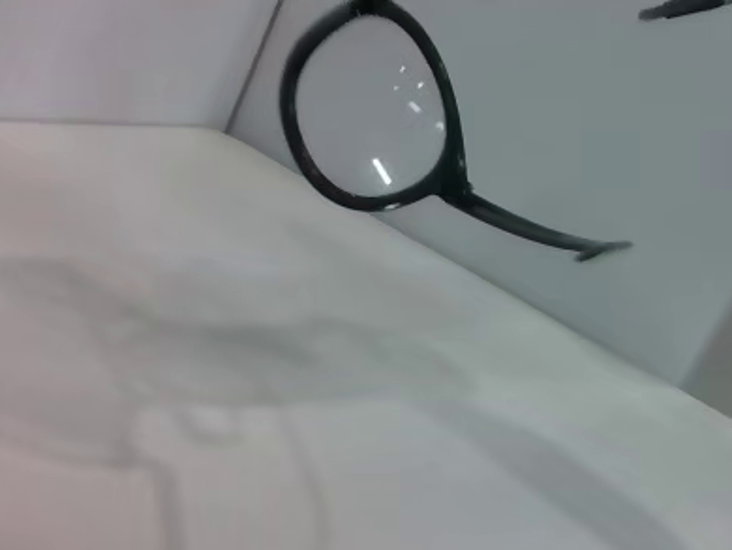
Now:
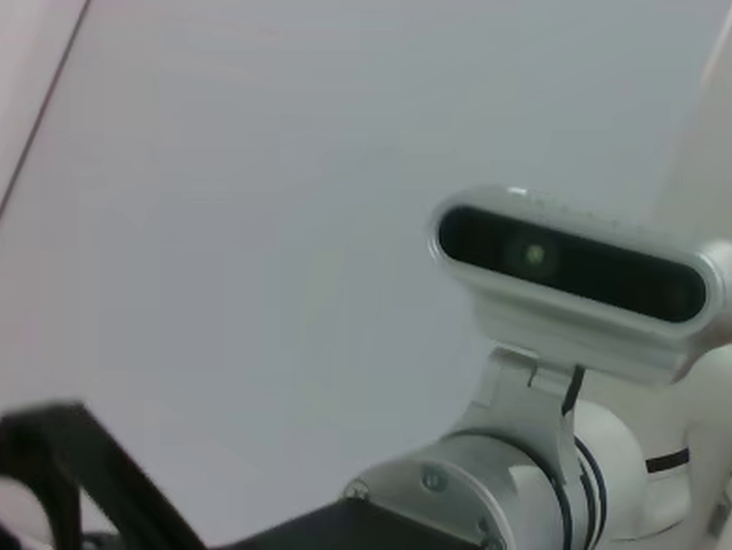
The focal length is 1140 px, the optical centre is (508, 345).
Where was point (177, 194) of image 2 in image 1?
out of view
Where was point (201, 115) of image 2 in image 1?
out of view
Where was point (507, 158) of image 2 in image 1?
out of view
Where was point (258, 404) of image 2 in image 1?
[541, 92]
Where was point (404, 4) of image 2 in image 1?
out of view
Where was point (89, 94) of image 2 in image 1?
out of view
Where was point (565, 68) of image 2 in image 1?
out of view
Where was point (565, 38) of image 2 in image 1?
out of view
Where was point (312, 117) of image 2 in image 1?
out of view
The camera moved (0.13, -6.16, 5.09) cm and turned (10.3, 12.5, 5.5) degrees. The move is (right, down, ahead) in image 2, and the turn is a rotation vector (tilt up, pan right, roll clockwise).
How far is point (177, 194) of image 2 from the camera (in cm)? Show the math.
Same point in image 1: out of view, so can't triangulate
Depth by eye ≈ 72.4 cm
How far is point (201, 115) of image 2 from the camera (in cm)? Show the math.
Same point in image 1: out of view, so can't triangulate
Depth by eye ≈ 72.3 cm
